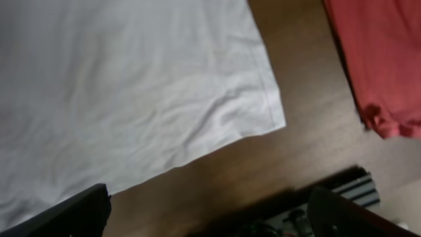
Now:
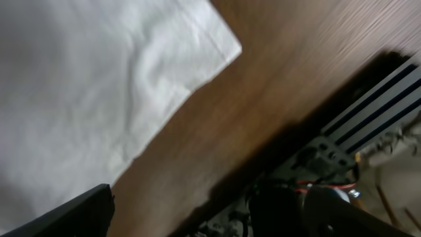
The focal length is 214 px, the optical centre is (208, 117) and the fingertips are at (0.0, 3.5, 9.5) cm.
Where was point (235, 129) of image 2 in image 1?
[253, 178]
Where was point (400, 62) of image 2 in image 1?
[363, 175]
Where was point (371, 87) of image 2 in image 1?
[345, 184]
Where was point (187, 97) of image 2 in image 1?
[238, 140]
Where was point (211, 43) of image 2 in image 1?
[269, 115]
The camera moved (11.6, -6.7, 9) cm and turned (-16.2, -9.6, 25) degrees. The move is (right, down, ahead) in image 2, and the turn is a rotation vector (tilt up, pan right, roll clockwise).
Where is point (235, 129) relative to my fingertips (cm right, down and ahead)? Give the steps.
Match in image 1: (253, 178)
Lens distortion: small
Without the rotation = (253, 178) rotated by (16.2, 9.6, -25) degrees = (299, 86)
Disparity in x = 299 - 235 = 64 px
Pixels from centre = 299 - 208 = 91 px
Depth = (focal length * move right - pixels from centre * move ahead) / disparity = (214 * 11.6 - 91 * 9) / 64 = (2482.4 - 819) / 64 = 1663.4 / 64 = 26.0 cm
Right of the camera = (x - centre x) * depth / focal length = (235 - 208) * 26.0 / 214 = 3.3 cm
Down from the camera = (y - centre y) * depth / focal length = (129 - 117) * 26.0 / 214 = 1.5 cm
From the fingertips = (right, down, depth) - fingertips = (3.3, 1.5, 26.0) - (0.0, 3.5, 9.5) = (3.3, -2.0, 16.5) cm
Would closing now pinch that exact spot? no
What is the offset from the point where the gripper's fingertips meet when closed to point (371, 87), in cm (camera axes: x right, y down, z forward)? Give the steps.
Match in image 1: (345, 184)
Lens distortion: small
Without the rotation = (345, 184) rotated by (16.2, 9.6, -25) degrees = (405, 48)
Disparity in y = 48 - 87 = -39 px
Pixels from centre = 48 - 117 = -69 px
Depth = (focal length * move down - pixels from centre * move ahead) / disparity = (214 * (-6.7) - (-69) * 9) / (-39) = (-1433.8 - (-621)) / (-39) = -812.8 / (-39) = 20.8 cm
Right of the camera ~ 16.1 cm
Down from the camera ~ -3.0 cm
From the fingertips = (right, down, depth) - fingertips = (16.1, -3.0, 20.8) - (0.0, 3.5, 9.5) = (16.1, -6.5, 11.3) cm
Would closing now pinch that exact spot? no
